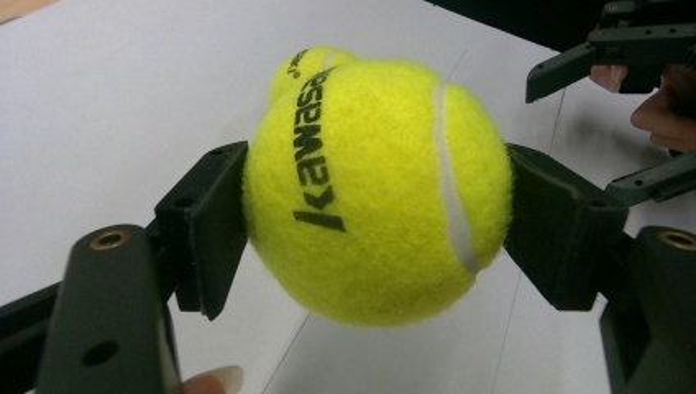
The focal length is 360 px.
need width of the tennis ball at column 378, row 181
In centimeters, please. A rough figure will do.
My estimate is 7 cm.

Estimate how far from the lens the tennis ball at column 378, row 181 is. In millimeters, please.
Somewhere near 73 mm.

